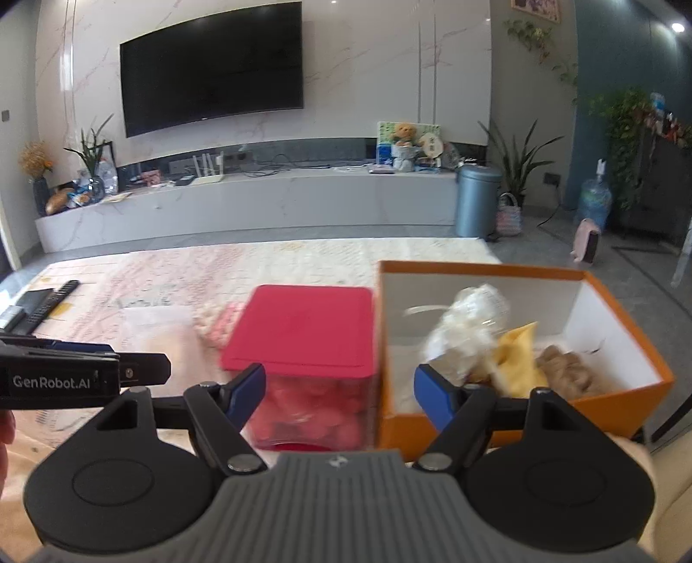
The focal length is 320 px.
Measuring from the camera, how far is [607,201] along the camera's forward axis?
1.742 metres

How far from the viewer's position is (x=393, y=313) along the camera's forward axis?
0.403m

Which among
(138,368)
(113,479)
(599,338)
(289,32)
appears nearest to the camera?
(113,479)

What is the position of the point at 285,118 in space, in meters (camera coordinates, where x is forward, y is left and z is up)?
(1.751, 0.347, 1.053)

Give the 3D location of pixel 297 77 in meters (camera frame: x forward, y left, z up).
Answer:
(1.532, 0.257, 1.209)

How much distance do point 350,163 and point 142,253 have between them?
1535 millimetres

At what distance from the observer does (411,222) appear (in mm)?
1887

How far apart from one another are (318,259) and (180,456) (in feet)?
1.926

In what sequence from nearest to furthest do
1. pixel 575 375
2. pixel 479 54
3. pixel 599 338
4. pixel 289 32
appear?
pixel 575 375 → pixel 599 338 → pixel 289 32 → pixel 479 54

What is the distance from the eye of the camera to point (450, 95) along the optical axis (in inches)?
66.21

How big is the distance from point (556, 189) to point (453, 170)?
3.168 ft

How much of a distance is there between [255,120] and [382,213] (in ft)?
3.201

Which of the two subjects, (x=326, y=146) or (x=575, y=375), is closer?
(x=575, y=375)

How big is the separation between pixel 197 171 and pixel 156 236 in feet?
1.634

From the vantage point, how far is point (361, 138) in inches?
72.85

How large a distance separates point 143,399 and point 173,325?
0.318 meters

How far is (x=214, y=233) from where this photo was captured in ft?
6.114

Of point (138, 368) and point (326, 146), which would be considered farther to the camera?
point (326, 146)

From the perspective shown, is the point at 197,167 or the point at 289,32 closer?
the point at 289,32

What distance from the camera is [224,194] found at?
5.729 ft

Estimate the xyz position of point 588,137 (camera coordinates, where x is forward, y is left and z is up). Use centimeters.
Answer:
(171.8, -185.9, 116.9)

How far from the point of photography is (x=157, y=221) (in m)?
1.795

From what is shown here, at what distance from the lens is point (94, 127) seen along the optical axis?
1.573 meters
